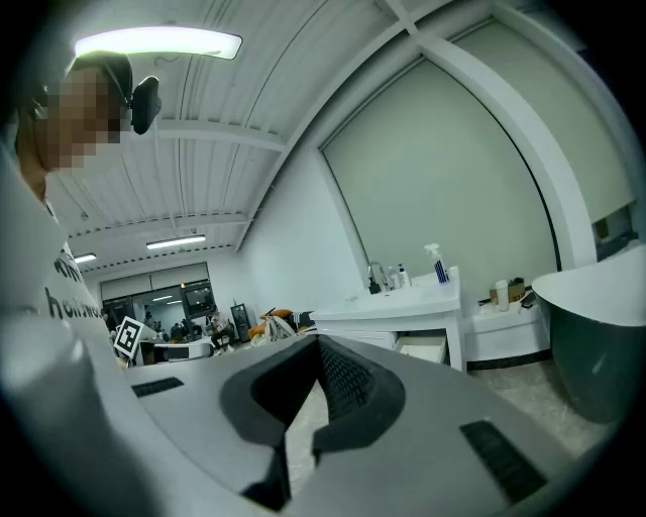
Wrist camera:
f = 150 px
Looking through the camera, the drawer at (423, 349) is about 614 mm away.
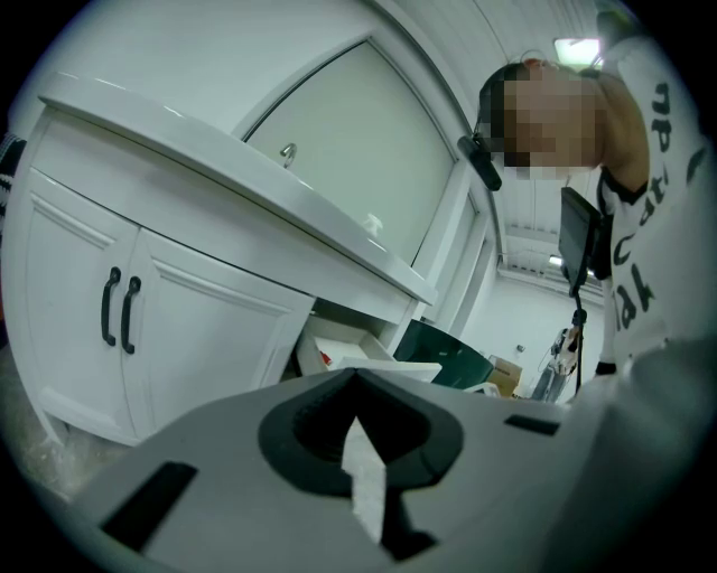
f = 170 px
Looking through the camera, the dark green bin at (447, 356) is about 782 mm away.
